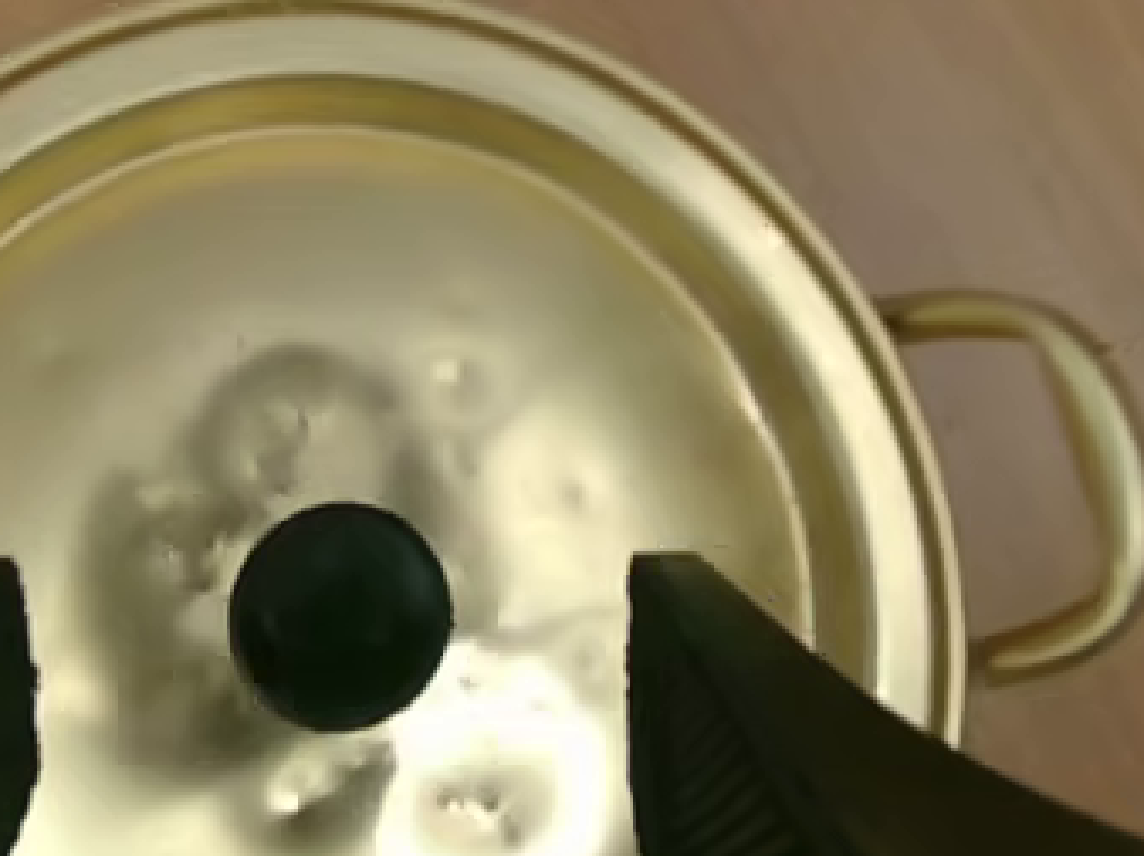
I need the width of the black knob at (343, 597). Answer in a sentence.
The real width of the black knob at (343, 597) is roughly 1.0 inches.

